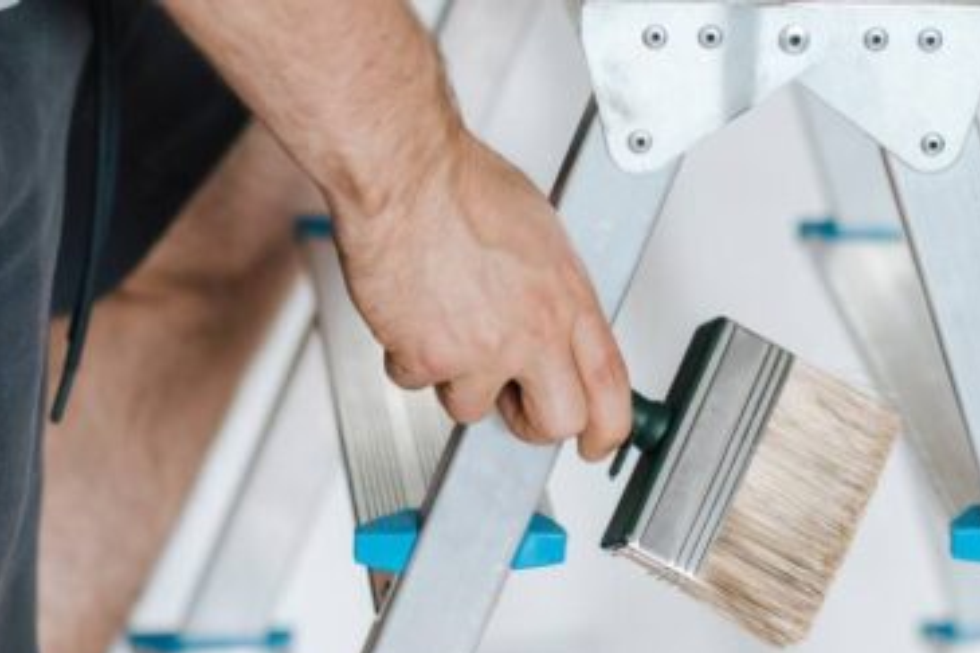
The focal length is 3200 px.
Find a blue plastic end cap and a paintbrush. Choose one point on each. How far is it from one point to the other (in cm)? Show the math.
Blue plastic end cap: at (406, 530), depth ≈ 115.9 cm
Paintbrush: at (750, 479), depth ≈ 120.4 cm
Difference in the image plane ≈ 12.7 cm
Depth difference = 120.4 - 115.9 = 4.5 cm
Total distance = √(difference in the image plane² + depth difference²) = √(12.7² + 4.5²) = 13.5 cm
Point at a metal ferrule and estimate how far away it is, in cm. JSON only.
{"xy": [702, 450], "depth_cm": 120.0}
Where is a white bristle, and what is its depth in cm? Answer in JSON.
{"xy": [796, 506], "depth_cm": 121.3}
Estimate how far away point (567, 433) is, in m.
1.16
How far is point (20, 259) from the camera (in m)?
1.22
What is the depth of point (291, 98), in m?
1.14
